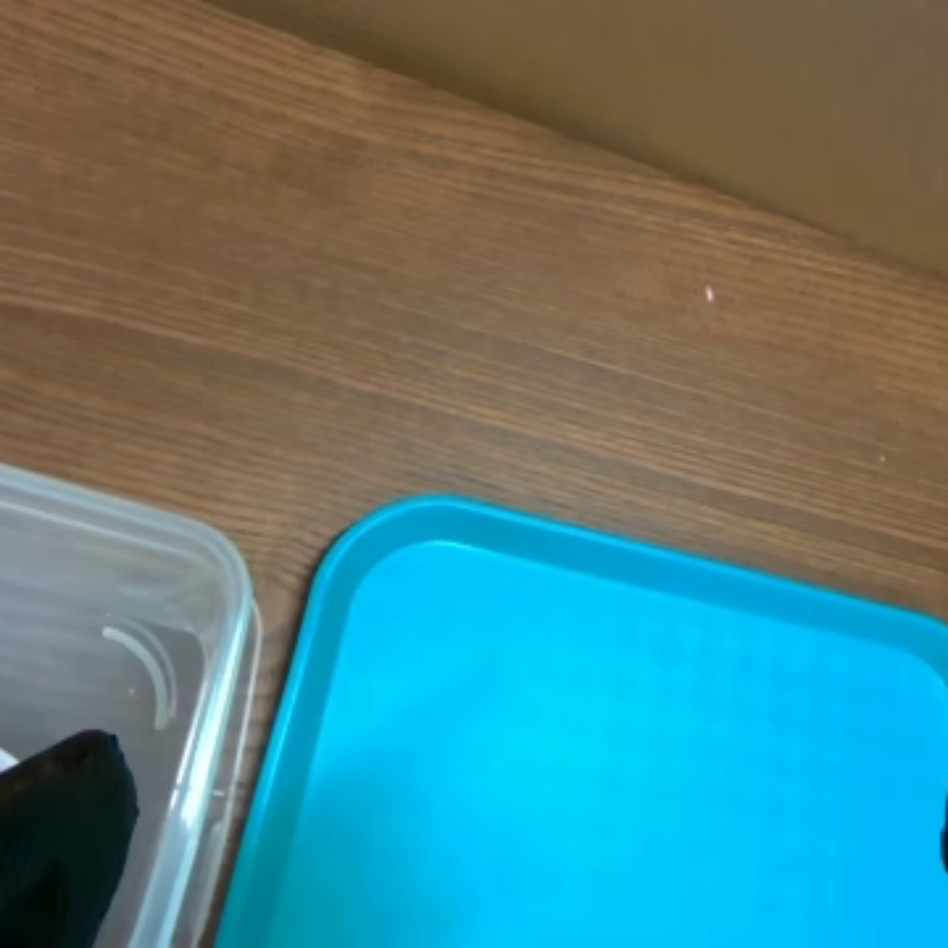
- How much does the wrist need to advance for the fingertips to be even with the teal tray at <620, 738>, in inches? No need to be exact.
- approx. 7 in
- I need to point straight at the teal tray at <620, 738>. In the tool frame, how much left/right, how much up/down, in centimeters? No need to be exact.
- right: 3 cm; down: 16 cm
